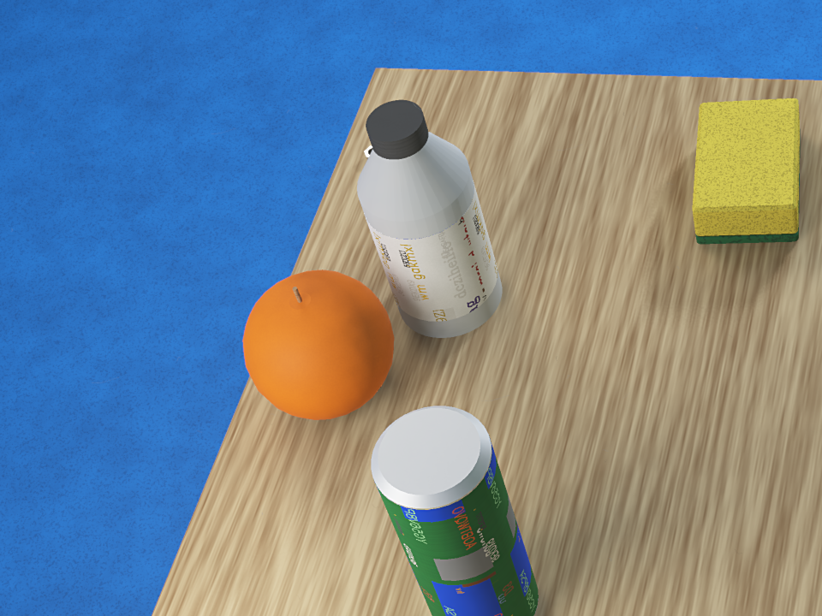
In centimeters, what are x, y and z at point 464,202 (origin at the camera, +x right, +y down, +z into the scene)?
(2.8, -5.5, 84.6)

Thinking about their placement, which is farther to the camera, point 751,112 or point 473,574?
point 751,112

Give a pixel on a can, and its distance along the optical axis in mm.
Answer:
[454,514], 688 mm

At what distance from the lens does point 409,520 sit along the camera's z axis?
0.694m

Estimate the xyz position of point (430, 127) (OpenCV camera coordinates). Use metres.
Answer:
(0.012, -0.114, 1.021)

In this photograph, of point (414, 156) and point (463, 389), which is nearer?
point (414, 156)

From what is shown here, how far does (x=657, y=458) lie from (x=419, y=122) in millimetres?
209

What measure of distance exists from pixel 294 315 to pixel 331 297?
2.2 centimetres

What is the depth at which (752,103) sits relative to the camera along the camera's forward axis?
93.1cm

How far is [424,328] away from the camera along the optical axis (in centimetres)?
90.7

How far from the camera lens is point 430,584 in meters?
0.739

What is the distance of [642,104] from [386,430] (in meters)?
0.367

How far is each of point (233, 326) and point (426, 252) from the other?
100.1cm

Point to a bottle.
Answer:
(427, 224)

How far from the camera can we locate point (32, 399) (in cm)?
182.9

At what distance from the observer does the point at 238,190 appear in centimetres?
197.2

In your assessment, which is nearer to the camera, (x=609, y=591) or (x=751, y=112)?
(x=609, y=591)

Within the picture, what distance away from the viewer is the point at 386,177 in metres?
0.832

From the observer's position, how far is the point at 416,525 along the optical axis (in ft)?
2.281
